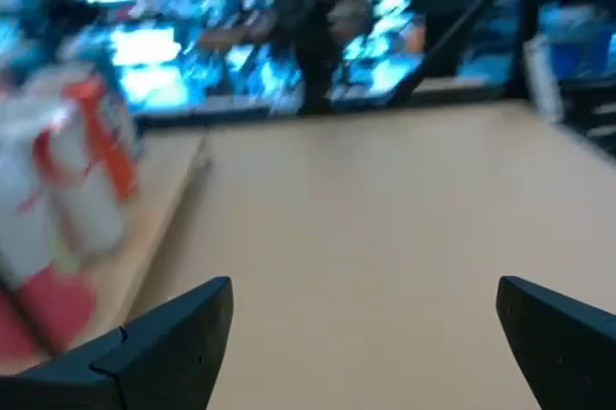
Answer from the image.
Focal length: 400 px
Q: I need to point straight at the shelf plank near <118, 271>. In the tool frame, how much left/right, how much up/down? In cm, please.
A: The gripper should go 18.1 cm to the left and 9.0 cm down.
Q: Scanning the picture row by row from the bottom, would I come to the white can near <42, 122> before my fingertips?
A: No.
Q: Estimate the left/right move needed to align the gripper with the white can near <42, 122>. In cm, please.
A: Just about 19.6 cm to the left.
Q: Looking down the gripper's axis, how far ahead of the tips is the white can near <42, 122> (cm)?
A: 16.5 cm ahead.
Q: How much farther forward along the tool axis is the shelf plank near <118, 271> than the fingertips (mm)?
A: Close to 193 mm.
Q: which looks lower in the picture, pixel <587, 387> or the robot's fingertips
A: In the picture, pixel <587, 387> appears lower than the robot's fingertips.
